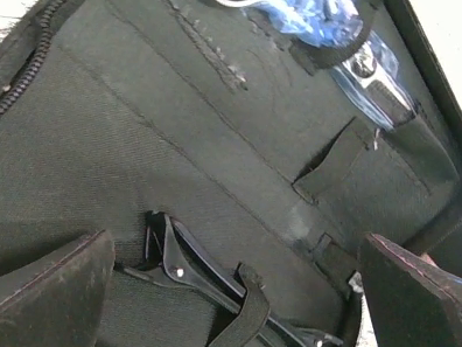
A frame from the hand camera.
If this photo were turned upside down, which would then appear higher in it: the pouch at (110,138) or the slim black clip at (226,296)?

the slim black clip

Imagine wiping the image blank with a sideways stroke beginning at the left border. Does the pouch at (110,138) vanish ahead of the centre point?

yes

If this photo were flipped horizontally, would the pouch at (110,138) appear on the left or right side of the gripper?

right

